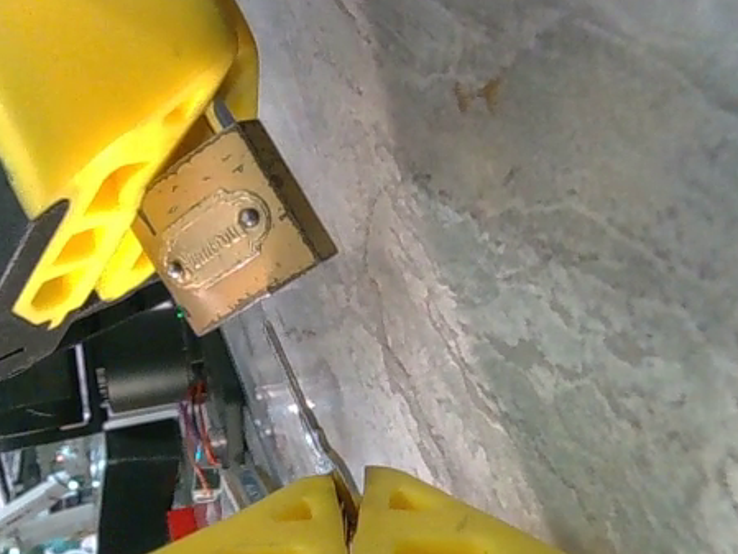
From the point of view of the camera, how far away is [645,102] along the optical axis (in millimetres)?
62

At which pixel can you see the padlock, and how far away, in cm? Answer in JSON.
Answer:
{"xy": [234, 240], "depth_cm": 10.0}

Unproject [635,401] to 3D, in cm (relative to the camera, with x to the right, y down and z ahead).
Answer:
(2.8, 1.3, 6.9)

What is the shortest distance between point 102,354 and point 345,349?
0.869 feet

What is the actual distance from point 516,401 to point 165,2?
0.076 metres

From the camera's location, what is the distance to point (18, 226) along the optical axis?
85mm

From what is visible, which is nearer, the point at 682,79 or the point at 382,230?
the point at 682,79

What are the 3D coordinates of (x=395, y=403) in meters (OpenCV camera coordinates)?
(0.005, 0.026, 0.132)

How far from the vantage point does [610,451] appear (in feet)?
0.241

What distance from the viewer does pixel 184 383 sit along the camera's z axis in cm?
39.3

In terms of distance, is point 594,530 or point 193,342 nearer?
point 594,530

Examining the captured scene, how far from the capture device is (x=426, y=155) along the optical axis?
0.346 ft

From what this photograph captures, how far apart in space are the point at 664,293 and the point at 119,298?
10.6 centimetres

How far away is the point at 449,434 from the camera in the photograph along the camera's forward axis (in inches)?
4.36

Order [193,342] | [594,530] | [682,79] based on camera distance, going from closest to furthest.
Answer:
[682,79] < [594,530] < [193,342]

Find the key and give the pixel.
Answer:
[321, 441]

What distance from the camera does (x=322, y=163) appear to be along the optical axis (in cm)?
15.5

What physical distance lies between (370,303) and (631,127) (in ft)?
0.265

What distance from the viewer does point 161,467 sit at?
753mm
